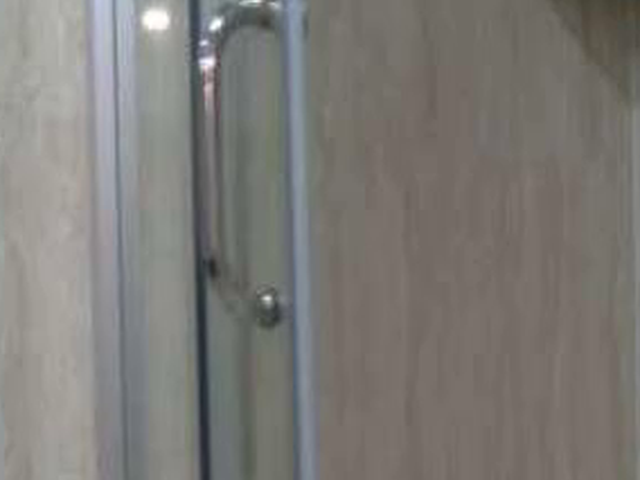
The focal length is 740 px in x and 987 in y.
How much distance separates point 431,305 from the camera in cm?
106.4

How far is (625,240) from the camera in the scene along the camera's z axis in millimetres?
1185

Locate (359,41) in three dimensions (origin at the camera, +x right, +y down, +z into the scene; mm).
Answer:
(58, -205, 1048)

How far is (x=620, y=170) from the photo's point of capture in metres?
1.207

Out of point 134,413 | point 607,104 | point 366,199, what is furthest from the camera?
point 607,104

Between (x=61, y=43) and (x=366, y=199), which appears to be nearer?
(x=61, y=43)

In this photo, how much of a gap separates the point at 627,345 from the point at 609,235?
0.465ft

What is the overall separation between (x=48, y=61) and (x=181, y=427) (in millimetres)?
347

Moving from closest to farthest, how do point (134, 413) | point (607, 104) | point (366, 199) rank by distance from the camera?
point (134, 413) → point (366, 199) → point (607, 104)

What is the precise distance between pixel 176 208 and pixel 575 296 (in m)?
0.658

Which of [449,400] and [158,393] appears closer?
[158,393]

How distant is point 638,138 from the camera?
1.180 metres

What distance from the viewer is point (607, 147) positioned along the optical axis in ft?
3.982

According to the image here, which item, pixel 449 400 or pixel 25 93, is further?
pixel 449 400

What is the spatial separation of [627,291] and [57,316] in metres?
0.867

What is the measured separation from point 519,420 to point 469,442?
3.80 inches

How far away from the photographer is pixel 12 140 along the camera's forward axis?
2.789 feet

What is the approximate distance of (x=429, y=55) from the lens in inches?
42.96

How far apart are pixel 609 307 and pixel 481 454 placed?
1.014ft

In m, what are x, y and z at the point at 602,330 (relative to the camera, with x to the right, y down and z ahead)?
(0.473, 0.113, 1.188)

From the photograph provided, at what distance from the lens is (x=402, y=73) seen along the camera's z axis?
107.1 centimetres

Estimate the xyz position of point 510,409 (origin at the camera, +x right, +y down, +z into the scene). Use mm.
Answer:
(296, 196, 1106)

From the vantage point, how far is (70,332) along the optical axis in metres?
0.856
